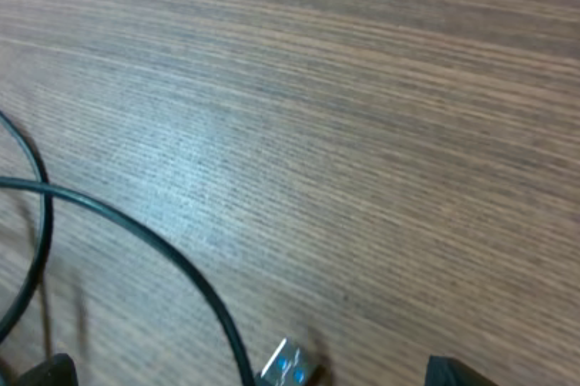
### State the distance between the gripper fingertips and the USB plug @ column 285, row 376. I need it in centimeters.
4.4 centimeters.

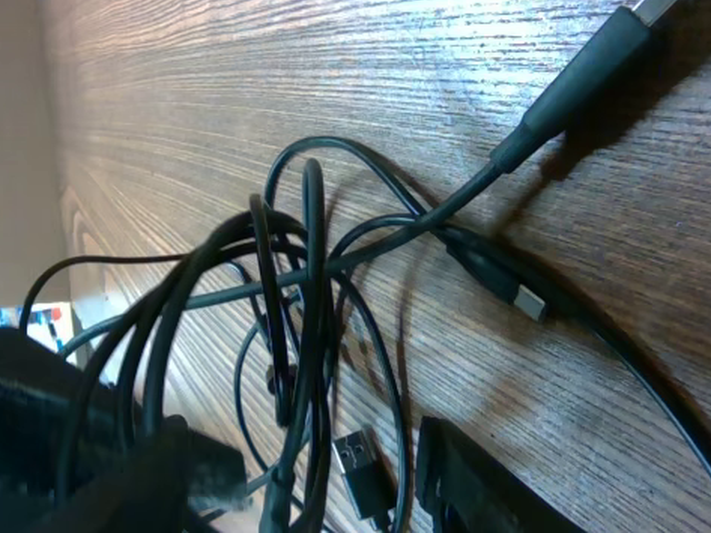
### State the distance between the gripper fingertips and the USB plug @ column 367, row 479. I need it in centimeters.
9.4 centimeters.

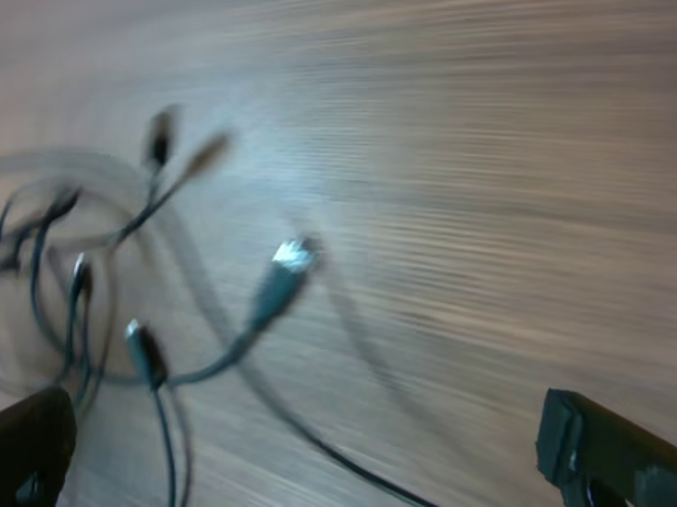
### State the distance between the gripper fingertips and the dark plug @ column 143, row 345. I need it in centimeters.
21.1 centimeters.

